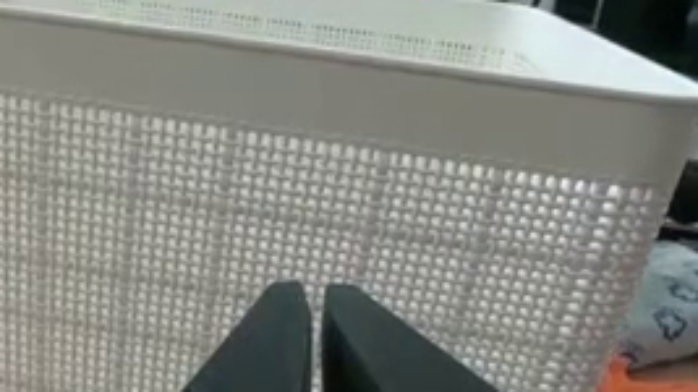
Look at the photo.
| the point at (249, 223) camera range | 24.7 cm. |
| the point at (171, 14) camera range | 46.6 cm. |
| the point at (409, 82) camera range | 23.1 cm. |
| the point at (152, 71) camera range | 22.8 cm. |
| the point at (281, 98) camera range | 23.2 cm. |
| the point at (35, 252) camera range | 25.2 cm. |
